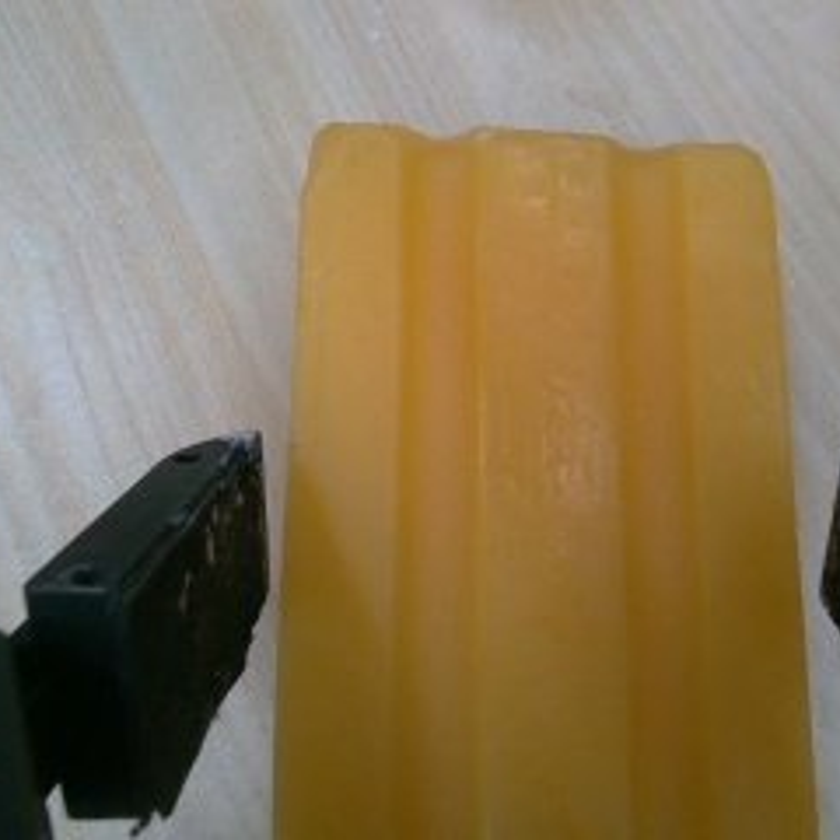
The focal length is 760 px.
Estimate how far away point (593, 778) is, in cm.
9.9
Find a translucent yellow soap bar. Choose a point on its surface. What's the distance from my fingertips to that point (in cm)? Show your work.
Where the fingertips would meet: at (530, 478), depth ≈ 11.2 cm
Translucent yellow soap bar: at (540, 677), depth ≈ 10.0 cm
Ahead = object depth − fingertip depth = 10.0 − 11.2 = -1.2 cm
Right of the fingertips ≈ 0.0 cm
Down from the fingertips ≈ 2.6 cm
Distance = √(ahead² + right² + down²) = √((-1.2)² + 0.0² + 2.6²) = 2.9 cm
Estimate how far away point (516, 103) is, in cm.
14.6
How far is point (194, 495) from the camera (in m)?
0.08
